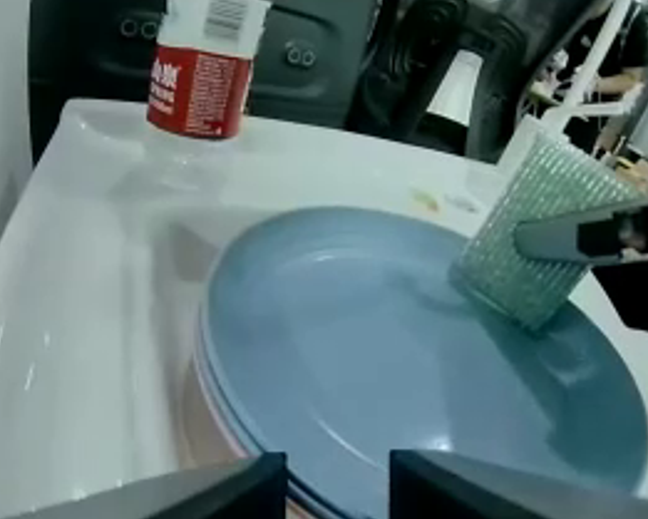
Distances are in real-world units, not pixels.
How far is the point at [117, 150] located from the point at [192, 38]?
It's about 99 millimetres.
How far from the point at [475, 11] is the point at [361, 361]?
Straight line: 889 millimetres.
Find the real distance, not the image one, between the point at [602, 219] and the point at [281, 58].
It's about 496 millimetres.
